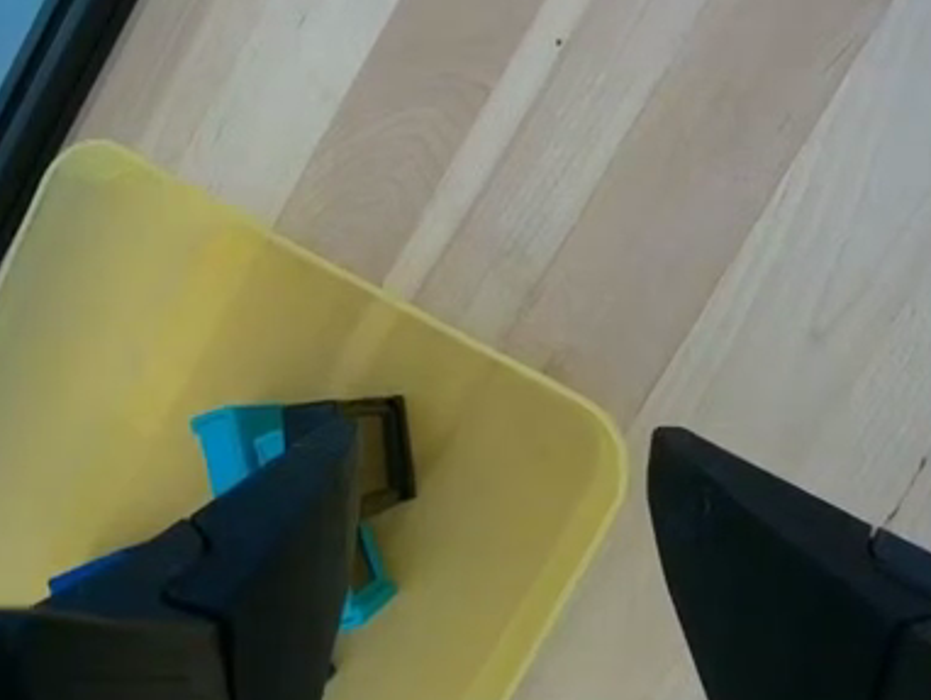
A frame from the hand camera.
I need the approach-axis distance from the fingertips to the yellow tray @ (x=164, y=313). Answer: Around 18 cm.
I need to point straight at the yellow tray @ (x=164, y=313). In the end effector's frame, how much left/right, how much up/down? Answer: Left by 11 cm, down by 4 cm.
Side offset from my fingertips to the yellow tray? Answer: Left by 11 cm.
